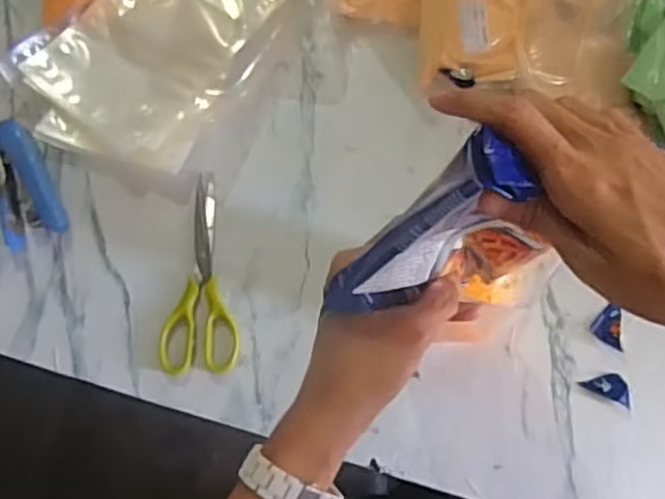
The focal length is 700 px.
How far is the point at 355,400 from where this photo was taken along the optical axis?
343 millimetres

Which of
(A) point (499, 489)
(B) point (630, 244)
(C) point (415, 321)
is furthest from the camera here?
(A) point (499, 489)

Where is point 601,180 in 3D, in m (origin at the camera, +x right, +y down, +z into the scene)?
(0.108, -0.028, 0.274)

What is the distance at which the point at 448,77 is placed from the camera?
0.662 meters

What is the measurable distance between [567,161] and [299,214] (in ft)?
1.325

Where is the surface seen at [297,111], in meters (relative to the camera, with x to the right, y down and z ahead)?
(-0.035, -0.137, 0.678)

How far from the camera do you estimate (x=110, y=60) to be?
0.685 m

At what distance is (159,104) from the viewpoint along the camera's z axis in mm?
678

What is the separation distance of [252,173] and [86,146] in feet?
0.525

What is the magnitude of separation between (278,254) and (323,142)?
116mm

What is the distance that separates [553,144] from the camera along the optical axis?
27.9 cm

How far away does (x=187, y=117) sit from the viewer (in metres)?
0.677

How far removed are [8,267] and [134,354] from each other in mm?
149

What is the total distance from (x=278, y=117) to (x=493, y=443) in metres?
0.358

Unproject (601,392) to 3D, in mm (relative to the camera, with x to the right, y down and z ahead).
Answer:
(236, 124, 618)

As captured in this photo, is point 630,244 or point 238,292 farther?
point 238,292

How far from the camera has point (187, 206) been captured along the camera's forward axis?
26.21 inches

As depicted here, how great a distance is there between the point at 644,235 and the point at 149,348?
1.571ft

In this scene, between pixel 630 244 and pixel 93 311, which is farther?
pixel 93 311

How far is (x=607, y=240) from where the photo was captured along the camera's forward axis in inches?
10.89

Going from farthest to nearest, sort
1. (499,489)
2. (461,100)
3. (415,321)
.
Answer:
1. (499,489)
2. (415,321)
3. (461,100)

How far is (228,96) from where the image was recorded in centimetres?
68.3
